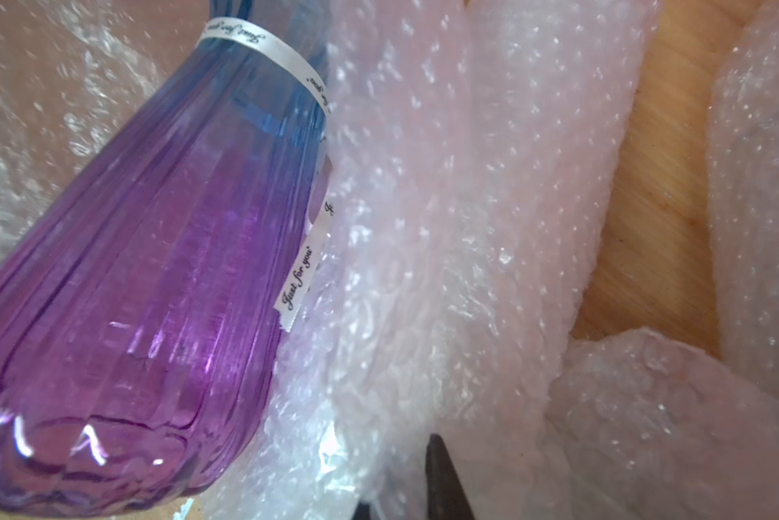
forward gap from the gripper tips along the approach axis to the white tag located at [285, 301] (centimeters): 4
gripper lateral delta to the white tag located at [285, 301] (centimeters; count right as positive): -5
